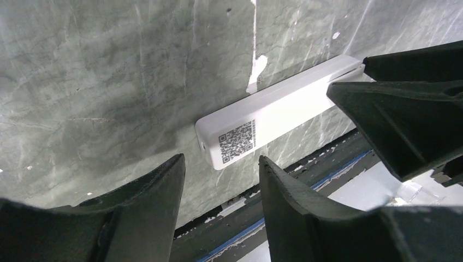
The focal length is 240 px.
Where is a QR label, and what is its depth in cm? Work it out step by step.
Pixel: (237, 141)
Endpoints: (220, 150), (255, 133)
Size in pixels = √((255 - 220)² + (150 - 133)²) = 39 px
Real size ≈ 2.8 cm
Distance = focal length · real size / size in pixels = 240 · 2.8 / 39 = 17.2 cm
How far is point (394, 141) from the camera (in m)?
0.156
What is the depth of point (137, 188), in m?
0.090
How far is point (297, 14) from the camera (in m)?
0.160
